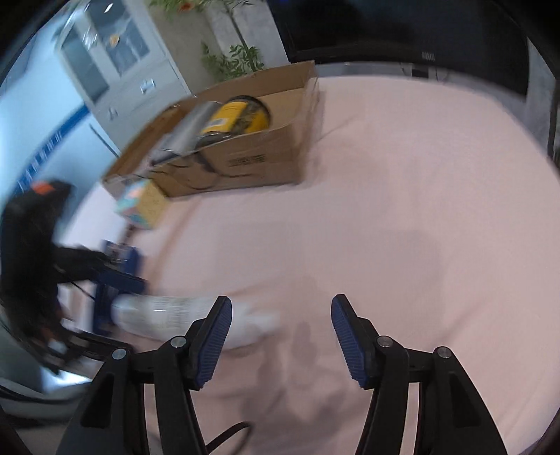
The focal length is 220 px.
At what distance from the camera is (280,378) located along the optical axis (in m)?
0.140

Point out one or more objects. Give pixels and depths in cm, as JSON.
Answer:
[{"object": "cardboard box", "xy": [245, 161], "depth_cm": 22.6}]

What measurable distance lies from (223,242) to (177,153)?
146mm

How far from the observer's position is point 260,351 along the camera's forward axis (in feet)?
0.510

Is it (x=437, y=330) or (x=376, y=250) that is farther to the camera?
(x=376, y=250)

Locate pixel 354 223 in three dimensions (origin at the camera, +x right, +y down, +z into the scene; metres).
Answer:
(0.071, -0.015, 0.197)

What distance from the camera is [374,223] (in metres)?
0.190

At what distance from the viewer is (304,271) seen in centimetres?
18.4

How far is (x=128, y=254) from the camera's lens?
9.15 inches

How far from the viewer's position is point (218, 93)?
1.463 feet

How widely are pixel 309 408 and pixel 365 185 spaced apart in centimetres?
21.9

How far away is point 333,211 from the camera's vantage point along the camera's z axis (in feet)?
0.689

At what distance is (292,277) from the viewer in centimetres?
18.4

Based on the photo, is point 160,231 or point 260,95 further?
point 260,95

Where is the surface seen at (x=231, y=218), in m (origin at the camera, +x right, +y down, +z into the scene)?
(-0.057, -0.024, 0.244)

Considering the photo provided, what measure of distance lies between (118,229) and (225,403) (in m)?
0.358

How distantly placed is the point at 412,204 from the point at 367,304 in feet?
0.375

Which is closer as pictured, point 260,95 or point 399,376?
point 399,376
